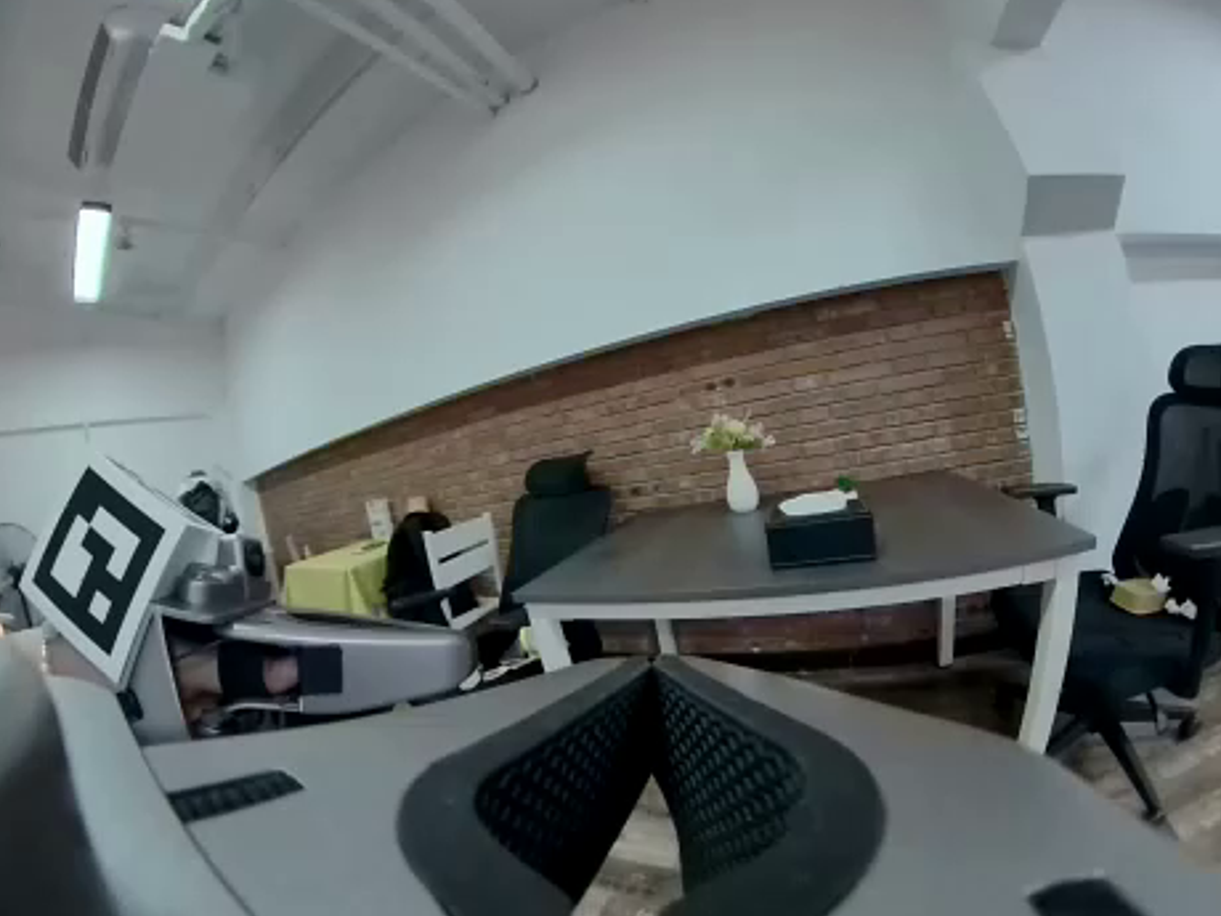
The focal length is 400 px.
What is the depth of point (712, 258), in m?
1.28
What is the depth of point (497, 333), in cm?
156.4
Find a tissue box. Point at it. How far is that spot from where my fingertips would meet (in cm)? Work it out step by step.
Where the fingertips would meet: pixel (637, 647), depth ~ 10.7 cm
Tissue box: pixel (842, 534), depth ~ 70.6 cm
Forward = object depth - fingertip depth = 70.6 - 10.7 = 59.9 cm
Right of the fingertips ~ 34.5 cm
Down from the fingertips ~ 8.9 cm
Total distance = sqrt(forward**2 + right**2 + down**2) = sqrt(59.9**2 + 34.5**2 + 8.9**2) = 69.7 cm
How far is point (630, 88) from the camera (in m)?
1.27
